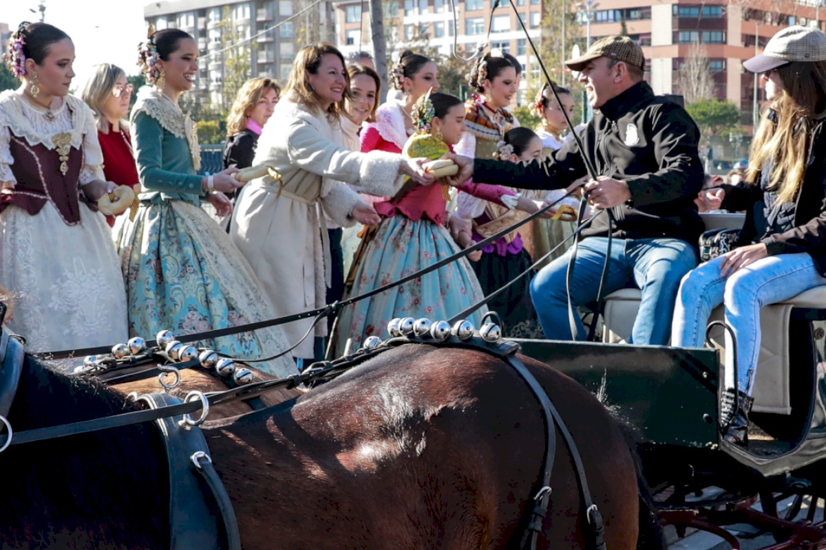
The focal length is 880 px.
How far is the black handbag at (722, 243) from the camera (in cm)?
334.0
